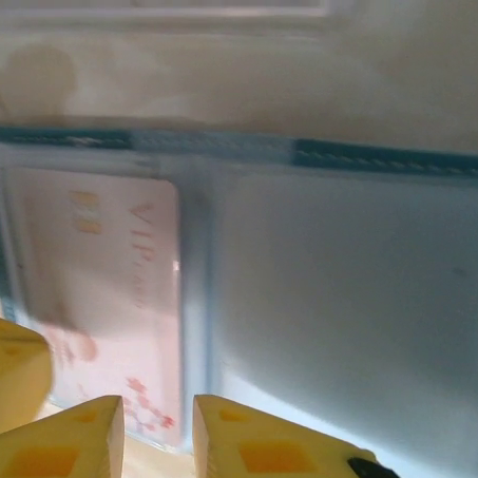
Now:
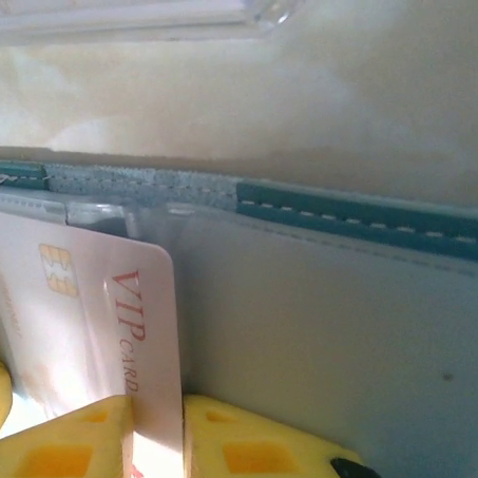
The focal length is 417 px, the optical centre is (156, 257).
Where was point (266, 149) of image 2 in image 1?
[318, 117]
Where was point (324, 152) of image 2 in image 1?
[361, 119]
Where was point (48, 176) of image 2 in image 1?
[131, 139]
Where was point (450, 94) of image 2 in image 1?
[447, 80]
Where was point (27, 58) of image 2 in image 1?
[125, 45]
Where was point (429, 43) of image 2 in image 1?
[436, 47]
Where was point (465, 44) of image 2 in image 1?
[458, 48]
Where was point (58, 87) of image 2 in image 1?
[150, 68]
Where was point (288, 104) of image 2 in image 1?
[338, 85]
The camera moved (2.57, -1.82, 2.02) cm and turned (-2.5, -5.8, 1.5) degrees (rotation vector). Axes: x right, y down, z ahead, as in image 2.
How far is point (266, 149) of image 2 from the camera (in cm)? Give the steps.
Match in image 1: (318, 117)
Lens distortion: small
Without the rotation = (318, 117) rotated by (2.5, 5.8, -1.5) degrees = (368, 84)
Parallax in x = 368 - 266 = 102 px
Pixels from centre = 368 - 156 = 212 px
Depth = (focal length × move right - pixels from centre × move ahead) / parallax = (417 × 2.57 - 212 × 2.02) / 102 = (1071.69 - 428.24) / 102 = 643.45 / 102 = 6.3 cm
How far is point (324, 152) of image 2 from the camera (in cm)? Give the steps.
Match in image 1: (361, 119)
Lens distortion: small
Without the rotation = (361, 119) rotated by (2.5, 5.8, -1.5) degrees = (416, 83)
Parallax in x = 416 - 324 = 92 px
Pixels from centre = 416 - 156 = 260 px
Depth = (focal length × move right - pixels from centre × move ahead) / parallax = (417 × 2.57 - 260 × 2.02) / 92 = (1071.69 - 525.2) / 92 = 546.49 / 92 = 5.9 cm
